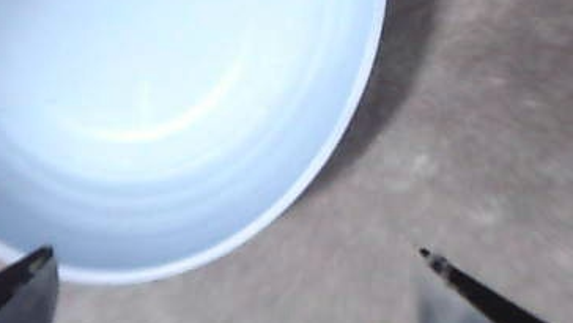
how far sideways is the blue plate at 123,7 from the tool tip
I'd say 0.042 m to the left.
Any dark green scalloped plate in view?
no
